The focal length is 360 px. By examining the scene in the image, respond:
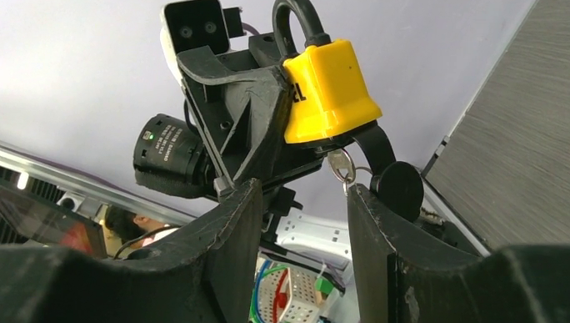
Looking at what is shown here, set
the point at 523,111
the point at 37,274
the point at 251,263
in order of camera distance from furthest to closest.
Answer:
the point at 523,111 > the point at 251,263 > the point at 37,274

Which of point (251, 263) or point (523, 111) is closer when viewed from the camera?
point (251, 263)

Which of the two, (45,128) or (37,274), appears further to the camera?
(45,128)

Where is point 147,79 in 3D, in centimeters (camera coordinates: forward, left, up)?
(63.8, 23.6, 14.2)

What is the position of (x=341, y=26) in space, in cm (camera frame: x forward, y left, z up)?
(62.6, -10.1, 24.0)

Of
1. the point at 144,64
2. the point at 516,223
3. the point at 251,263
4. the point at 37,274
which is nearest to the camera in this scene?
the point at 37,274

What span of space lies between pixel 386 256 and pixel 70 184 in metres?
0.731

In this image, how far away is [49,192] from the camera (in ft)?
2.260

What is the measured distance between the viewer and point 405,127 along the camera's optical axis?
70.4cm

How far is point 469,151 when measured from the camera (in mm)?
569

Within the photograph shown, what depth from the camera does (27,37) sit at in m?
0.602

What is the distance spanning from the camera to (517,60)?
21.24 inches

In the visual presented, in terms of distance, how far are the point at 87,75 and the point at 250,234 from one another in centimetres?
62.8

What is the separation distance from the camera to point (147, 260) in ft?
0.232

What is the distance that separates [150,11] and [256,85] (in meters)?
0.526

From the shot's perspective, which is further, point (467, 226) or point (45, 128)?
point (45, 128)

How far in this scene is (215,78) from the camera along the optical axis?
19.8 centimetres

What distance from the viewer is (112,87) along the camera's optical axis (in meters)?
0.640

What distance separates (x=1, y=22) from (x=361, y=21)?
584 mm

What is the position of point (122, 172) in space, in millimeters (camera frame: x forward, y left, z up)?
(698, 303, -20)

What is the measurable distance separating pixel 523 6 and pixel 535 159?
0.317 m

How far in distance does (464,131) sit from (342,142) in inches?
21.52

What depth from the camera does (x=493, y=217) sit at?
47.1 centimetres
